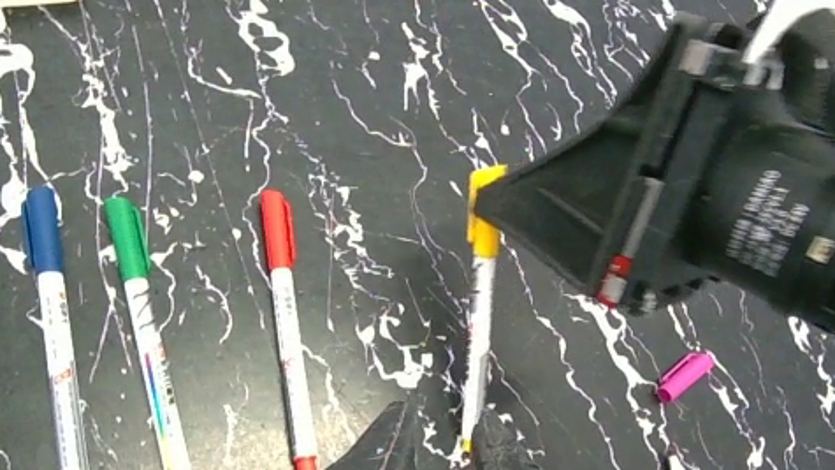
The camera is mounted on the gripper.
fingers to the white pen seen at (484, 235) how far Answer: About 176 millimetres
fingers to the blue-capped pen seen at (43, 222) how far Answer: About 246 millimetres
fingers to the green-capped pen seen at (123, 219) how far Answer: About 235 millimetres
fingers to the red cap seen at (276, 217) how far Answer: About 226 millimetres
